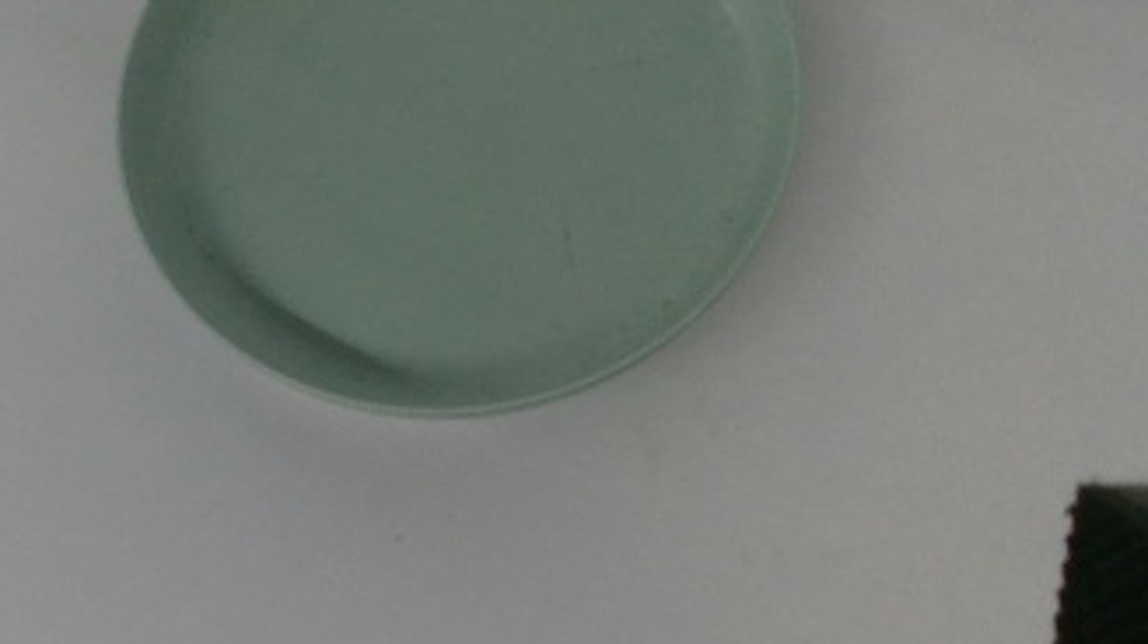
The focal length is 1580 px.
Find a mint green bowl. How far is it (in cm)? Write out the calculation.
Location: (460, 92)
Edge pixels: (120, 113), (796, 113)
Apparent size = 796 - 120 = 676 px
Real size ~ 18.4 cm
Distance from the camera = focal length * real size / apparent size = 1580 * 18.4 / 676 = 43.0 cm
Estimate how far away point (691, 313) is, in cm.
40.0
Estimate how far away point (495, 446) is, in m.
0.407
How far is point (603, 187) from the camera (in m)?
0.427
